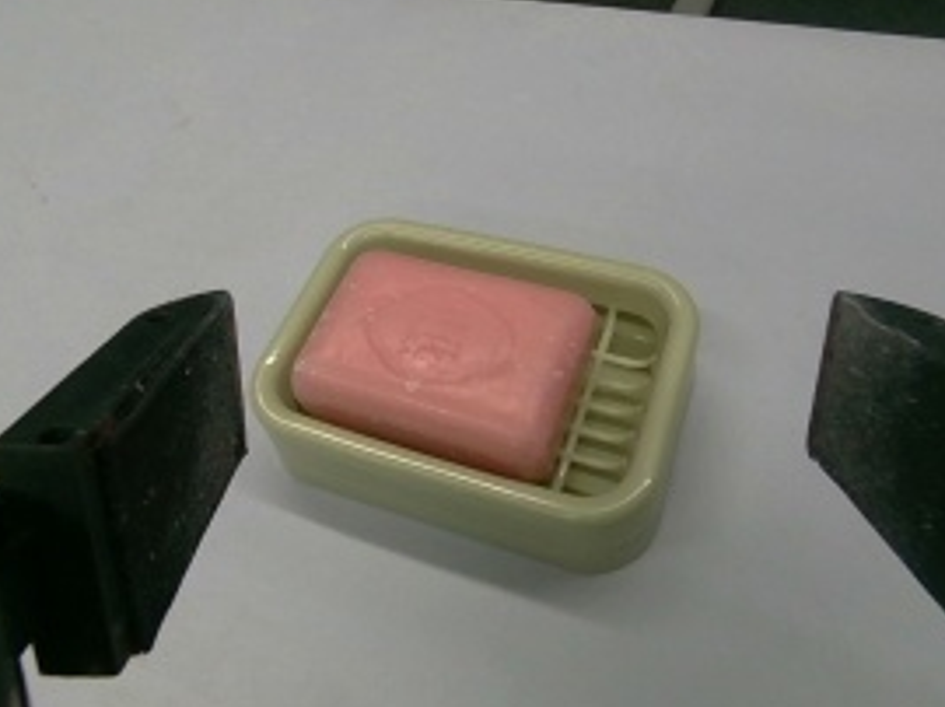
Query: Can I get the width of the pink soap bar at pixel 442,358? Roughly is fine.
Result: The pink soap bar at pixel 442,358: about 2 in.
